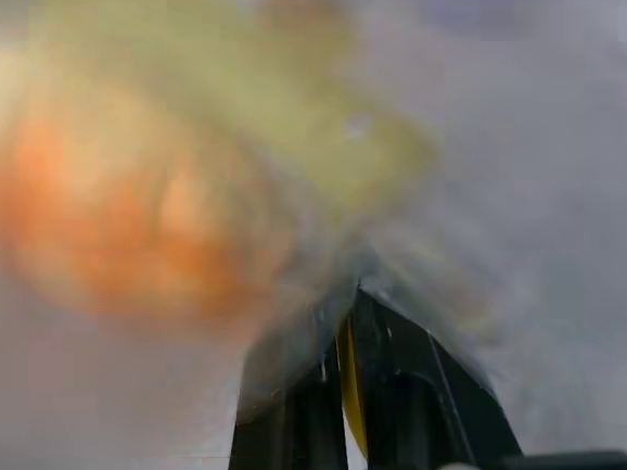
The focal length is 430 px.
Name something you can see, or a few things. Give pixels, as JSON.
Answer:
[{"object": "snack", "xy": [101, 211]}]

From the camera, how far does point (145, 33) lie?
18.7 cm

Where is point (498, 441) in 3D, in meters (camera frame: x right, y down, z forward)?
(0.026, 0.029, 0.060)

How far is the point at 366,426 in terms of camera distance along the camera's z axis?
68 mm

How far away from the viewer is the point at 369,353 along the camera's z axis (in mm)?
71

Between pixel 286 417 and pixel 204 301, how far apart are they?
87 mm

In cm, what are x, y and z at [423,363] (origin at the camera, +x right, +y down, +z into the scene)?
(1.7, 2.0, 6.8)

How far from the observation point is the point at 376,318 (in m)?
0.079

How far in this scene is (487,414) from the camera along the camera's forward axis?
63 millimetres

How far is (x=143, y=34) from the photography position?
187 millimetres

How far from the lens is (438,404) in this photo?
6.2cm

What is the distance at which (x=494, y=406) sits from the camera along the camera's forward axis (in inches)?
2.58
